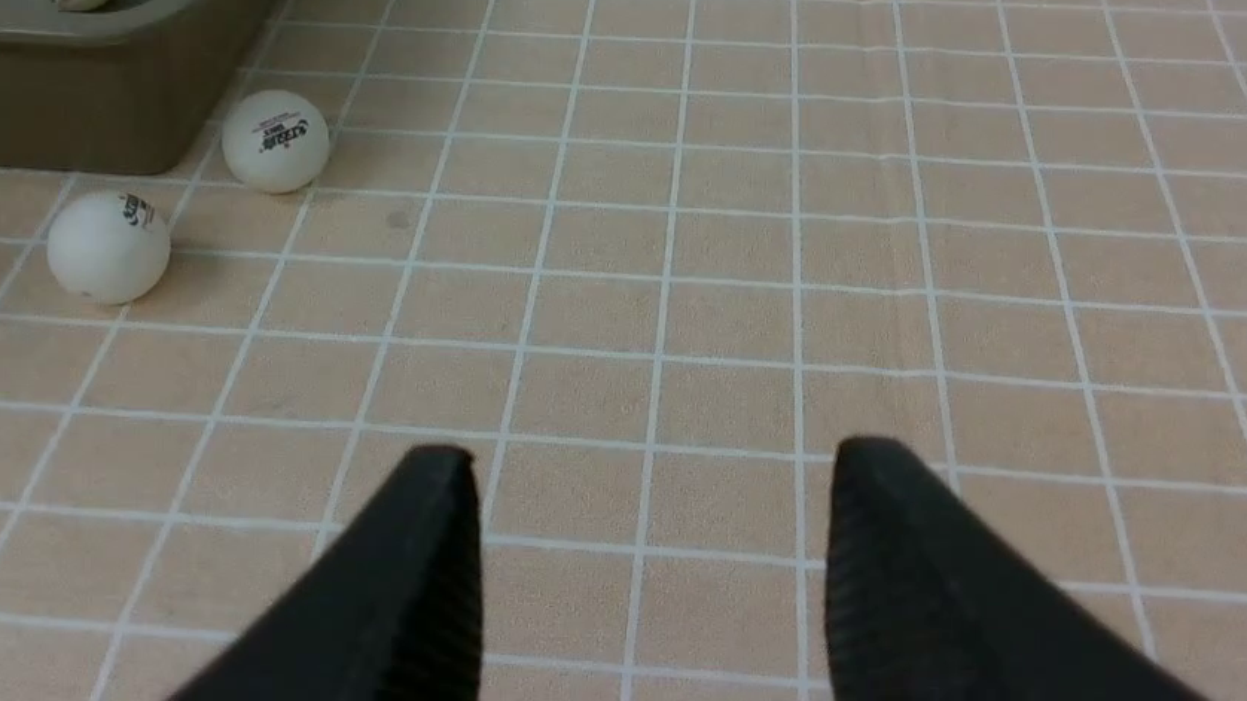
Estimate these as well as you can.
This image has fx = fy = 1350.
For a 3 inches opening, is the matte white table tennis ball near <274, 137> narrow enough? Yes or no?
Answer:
Yes.
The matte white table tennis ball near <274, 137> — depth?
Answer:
About 20.0 inches from the camera.
